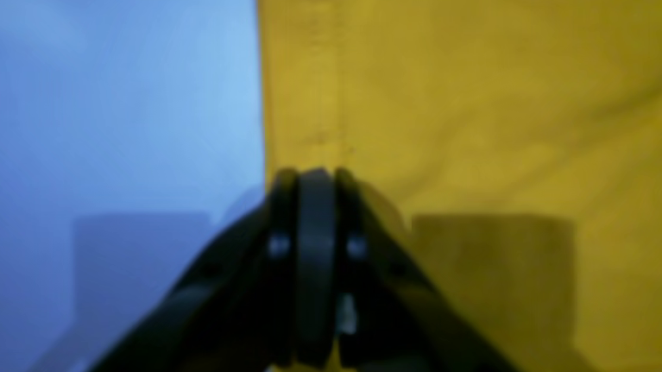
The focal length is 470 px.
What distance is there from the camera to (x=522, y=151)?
0.439ft

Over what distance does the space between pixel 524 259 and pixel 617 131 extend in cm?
4.2

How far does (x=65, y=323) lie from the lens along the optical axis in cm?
15.7

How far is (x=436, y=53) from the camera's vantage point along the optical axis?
0.448 ft

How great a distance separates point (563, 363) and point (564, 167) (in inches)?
2.23

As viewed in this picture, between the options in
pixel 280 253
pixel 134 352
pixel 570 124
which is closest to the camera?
pixel 134 352

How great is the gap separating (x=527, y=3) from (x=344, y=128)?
5.9 cm

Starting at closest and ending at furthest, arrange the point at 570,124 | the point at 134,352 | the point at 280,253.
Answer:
the point at 134,352, the point at 280,253, the point at 570,124

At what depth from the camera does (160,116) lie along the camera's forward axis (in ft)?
0.49

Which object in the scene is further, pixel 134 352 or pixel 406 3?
pixel 406 3

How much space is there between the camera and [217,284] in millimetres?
80

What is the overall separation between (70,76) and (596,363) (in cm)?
18.6

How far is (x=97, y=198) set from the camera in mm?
154

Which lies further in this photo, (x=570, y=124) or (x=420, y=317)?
(x=570, y=124)

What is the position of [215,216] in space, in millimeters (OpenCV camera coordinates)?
(-37, 10, 148)

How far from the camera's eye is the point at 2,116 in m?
0.16

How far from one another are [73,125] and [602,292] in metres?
0.17

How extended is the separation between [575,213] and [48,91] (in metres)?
0.17

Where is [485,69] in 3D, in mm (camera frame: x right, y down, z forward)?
(42, -32, 134)

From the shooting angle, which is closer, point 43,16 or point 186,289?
point 186,289

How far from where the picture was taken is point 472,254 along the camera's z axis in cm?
13.7

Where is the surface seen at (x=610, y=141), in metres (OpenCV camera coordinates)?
(0.075, -0.012, 0.130)

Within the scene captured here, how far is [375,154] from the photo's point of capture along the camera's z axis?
0.14 meters
